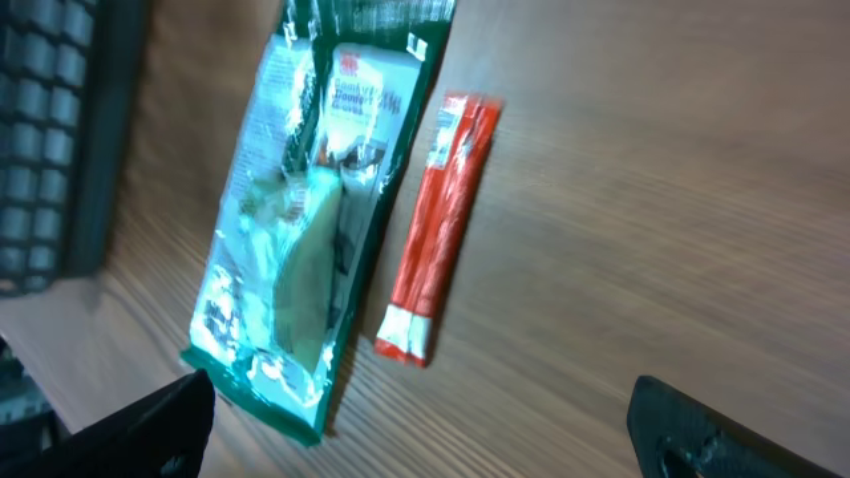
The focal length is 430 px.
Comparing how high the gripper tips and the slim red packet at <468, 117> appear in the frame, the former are lower.
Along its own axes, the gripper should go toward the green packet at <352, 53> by 4.4 cm left and 6.5 cm up.
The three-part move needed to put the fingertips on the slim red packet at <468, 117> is 2.5 cm right, 3.3 cm up and 16.9 cm forward.
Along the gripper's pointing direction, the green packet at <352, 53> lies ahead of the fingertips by 22.1 cm.
